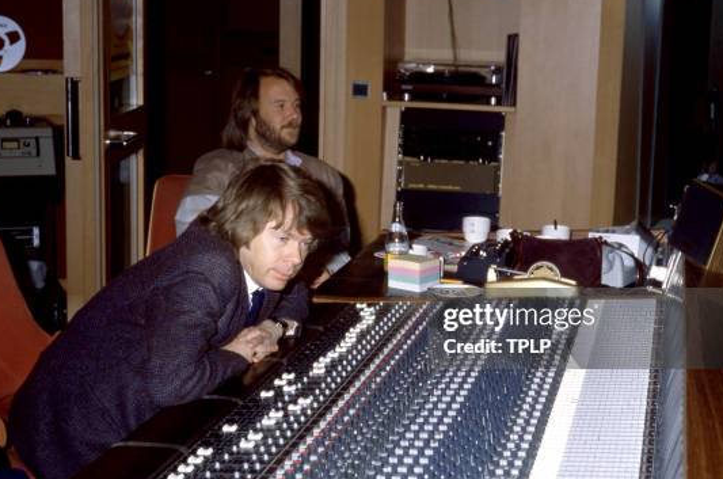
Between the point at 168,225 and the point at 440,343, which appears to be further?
the point at 168,225

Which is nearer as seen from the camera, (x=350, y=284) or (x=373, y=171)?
(x=350, y=284)

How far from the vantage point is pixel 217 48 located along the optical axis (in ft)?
27.5

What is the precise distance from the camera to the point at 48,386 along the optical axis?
2129mm

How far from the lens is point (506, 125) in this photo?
504 cm

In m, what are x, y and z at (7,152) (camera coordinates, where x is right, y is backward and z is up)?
(-1.33, -4.16, 0.33)

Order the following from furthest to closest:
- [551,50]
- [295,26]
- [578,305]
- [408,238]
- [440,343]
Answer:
1. [295,26]
2. [551,50]
3. [408,238]
4. [578,305]
5. [440,343]

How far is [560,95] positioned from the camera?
4.87 m

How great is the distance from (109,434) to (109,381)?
0.10 m

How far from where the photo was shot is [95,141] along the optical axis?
13.0ft

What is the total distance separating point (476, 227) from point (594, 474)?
74.2 inches

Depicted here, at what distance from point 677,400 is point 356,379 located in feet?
1.61

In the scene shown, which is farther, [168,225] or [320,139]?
[320,139]

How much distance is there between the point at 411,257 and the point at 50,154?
83.2 inches

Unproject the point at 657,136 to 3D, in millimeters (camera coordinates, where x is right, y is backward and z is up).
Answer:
(1530, -5741, 533)

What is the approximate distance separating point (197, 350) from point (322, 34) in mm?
3384

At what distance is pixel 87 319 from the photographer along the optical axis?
84.7 inches

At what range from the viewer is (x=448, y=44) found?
544cm

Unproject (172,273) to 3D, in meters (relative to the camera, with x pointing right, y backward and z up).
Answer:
(-0.34, -2.02, -0.06)

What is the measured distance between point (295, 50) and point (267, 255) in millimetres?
4106

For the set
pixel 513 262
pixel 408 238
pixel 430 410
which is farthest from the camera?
pixel 408 238

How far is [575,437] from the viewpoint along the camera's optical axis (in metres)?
1.48

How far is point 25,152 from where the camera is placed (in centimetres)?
419
